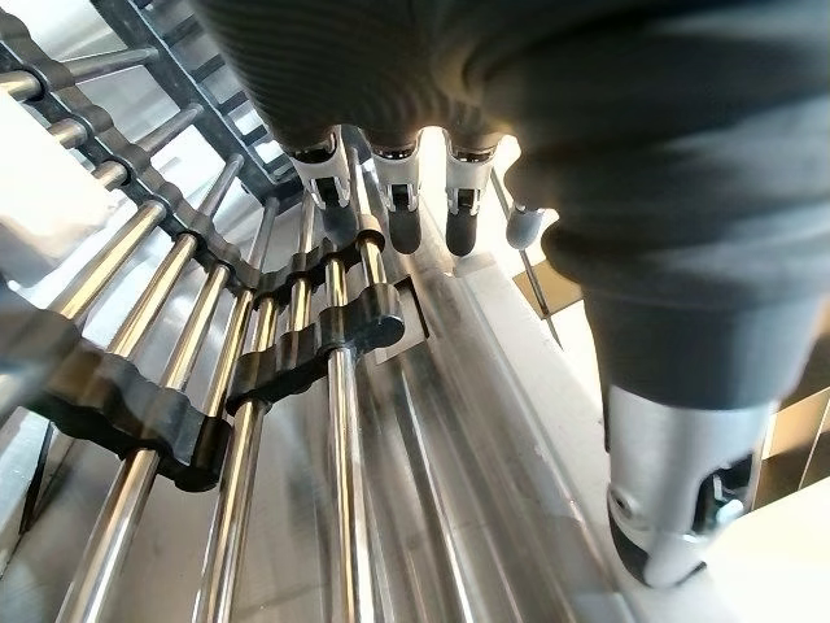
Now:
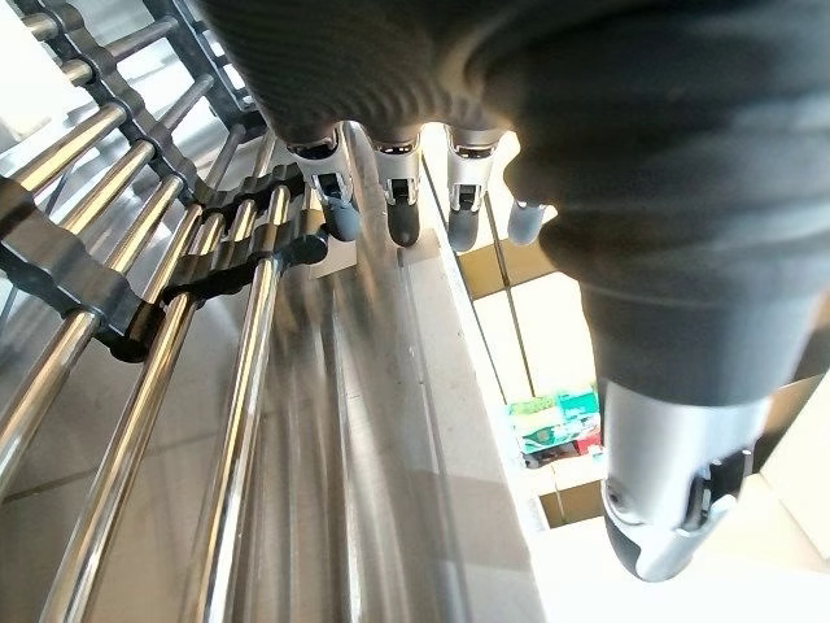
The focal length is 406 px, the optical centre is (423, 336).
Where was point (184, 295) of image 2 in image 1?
[250, 402]
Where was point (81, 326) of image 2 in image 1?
[143, 465]
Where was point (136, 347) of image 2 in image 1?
[204, 475]
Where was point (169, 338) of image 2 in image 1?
[240, 463]
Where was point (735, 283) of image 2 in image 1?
on the gripper
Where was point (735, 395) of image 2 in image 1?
on the gripper
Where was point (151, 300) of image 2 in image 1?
[212, 412]
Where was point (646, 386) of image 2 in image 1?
on the gripper
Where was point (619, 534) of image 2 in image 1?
on the gripper
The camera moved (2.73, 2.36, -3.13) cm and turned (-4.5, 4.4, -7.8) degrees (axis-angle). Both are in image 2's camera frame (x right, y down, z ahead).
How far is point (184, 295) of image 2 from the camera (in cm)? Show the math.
Match in image 1: (250, 402)
Lens distortion: small
Corrected for the turn = (250, 402) rotated by (4.5, -4.4, 7.8) degrees = (208, 345)
Disparity in y = 345 - 295 = 50 px
Pixels from centre = 345 - 336 = 9 px
Depth = (focal length * move down - pixels from centre * move ahead) / disparity = (406 * 2.36 - 9 * (-3.13)) / 50 = (958.16 - (-28.17)) / 50 = 986.33 / 50 = 19.7 cm
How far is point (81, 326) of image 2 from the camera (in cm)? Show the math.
Match in image 1: (143, 465)
Lens distortion: small
Corrected for the turn = (143, 465) rotated by (4.5, -4.4, 7.8) degrees = (87, 395)
Disparity in y = 395 - 326 = 69 px
Pixels from centre = 395 - 336 = 59 px
Depth = (focal length * move down - pixels from centre * move ahead) / disparity = (406 * 2.36 - 59 * (-3.13)) / 69 = (958.16 - (-184.67)) / 69 = 1142.83 / 69 = 16.6 cm
